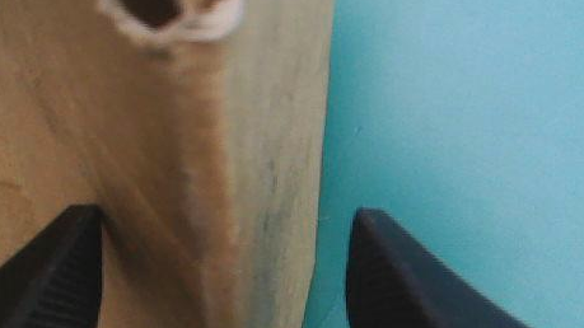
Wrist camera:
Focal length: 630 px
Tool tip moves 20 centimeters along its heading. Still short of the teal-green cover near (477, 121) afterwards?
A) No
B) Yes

A

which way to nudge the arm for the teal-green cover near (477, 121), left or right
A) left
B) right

B

